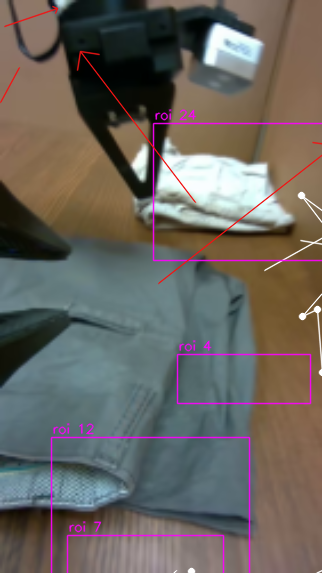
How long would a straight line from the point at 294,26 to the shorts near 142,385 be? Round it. roughly 71 cm
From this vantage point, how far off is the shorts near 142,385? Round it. roughly 19 cm
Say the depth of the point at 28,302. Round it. roughly 26 cm
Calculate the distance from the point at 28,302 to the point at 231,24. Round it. roughly 26 cm
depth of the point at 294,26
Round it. roughly 55 cm
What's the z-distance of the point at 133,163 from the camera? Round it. roughly 59 cm
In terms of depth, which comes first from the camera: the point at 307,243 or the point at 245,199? the point at 307,243
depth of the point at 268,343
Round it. roughly 31 cm
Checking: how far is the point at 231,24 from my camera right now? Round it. roughly 19 cm
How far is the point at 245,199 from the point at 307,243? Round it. roughly 15 cm
